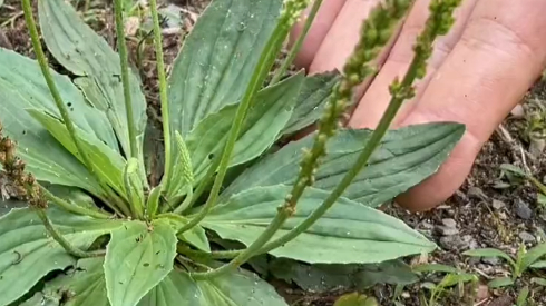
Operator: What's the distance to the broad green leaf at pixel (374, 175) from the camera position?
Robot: 543 mm
